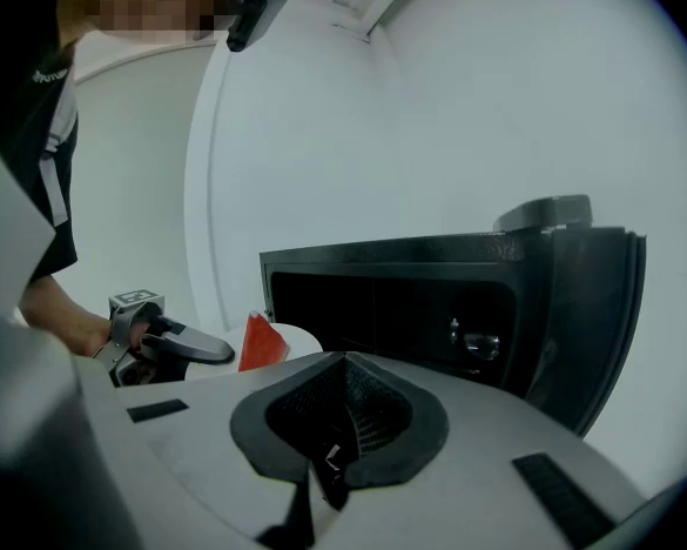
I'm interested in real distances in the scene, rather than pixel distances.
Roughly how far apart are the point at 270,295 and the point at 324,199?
586 millimetres

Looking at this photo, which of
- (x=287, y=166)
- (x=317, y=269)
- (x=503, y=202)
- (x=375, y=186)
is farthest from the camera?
(x=375, y=186)

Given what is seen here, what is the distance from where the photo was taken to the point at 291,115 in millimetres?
653

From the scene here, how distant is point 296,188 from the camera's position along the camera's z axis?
70.1cm

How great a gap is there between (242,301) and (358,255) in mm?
644

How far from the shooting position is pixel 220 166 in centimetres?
57.0

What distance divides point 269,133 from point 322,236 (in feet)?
1.768

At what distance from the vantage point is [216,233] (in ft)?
1.952

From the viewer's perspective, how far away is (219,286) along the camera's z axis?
61.2 centimetres

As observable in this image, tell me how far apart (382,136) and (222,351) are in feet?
3.783

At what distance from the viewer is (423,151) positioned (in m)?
0.751

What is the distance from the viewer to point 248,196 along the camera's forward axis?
0.630m

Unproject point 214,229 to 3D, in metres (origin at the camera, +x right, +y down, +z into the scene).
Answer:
(-0.504, -0.174, 0.590)

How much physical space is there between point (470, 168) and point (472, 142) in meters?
0.117

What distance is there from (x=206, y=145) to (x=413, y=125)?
3.354ft

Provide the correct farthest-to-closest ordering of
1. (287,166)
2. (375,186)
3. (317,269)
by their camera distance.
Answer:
(375,186) > (287,166) > (317,269)

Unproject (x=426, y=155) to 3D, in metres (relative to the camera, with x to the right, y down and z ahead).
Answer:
(0.424, -0.604, 0.746)

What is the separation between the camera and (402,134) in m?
0.821

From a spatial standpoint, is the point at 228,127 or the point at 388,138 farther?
the point at 388,138

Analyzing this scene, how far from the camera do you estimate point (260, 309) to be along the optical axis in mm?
678

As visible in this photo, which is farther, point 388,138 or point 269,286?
point 388,138

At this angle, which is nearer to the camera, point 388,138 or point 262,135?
point 262,135

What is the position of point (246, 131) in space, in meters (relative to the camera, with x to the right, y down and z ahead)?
(-0.431, -0.631, 0.588)
